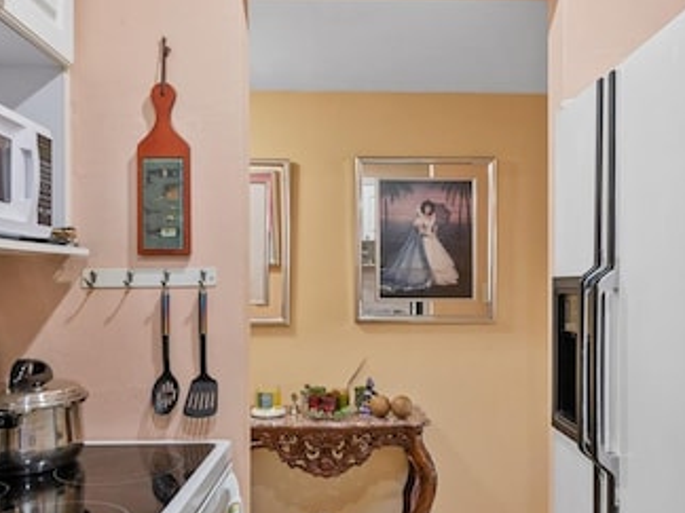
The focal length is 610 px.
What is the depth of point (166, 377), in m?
1.596
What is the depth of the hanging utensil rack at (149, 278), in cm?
160.6
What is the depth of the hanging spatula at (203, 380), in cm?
159.8
